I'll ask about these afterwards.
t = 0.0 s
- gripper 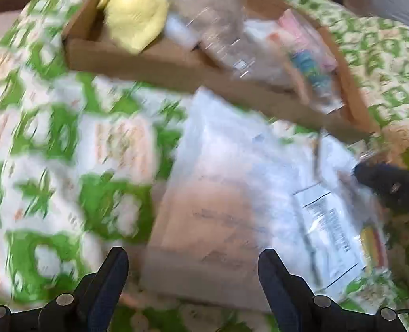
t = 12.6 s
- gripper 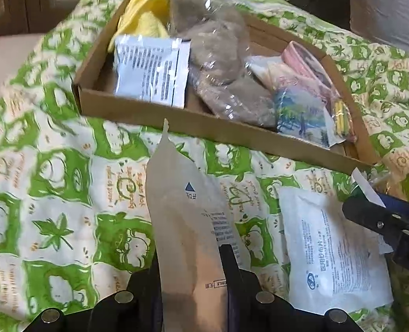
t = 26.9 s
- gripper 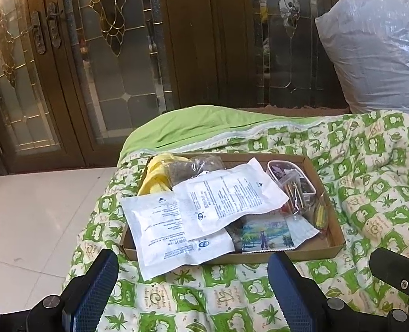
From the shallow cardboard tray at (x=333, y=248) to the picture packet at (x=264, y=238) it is 10.3 cm.
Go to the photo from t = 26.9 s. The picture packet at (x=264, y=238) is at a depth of 29.8 cm.
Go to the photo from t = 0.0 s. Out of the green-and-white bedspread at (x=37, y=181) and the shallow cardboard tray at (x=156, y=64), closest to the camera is the green-and-white bedspread.
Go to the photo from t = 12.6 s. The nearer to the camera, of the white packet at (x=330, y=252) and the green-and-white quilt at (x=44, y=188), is the green-and-white quilt.
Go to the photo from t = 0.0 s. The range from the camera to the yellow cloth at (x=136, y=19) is 16.0 cm.
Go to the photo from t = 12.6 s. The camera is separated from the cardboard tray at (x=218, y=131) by 19.1 cm.
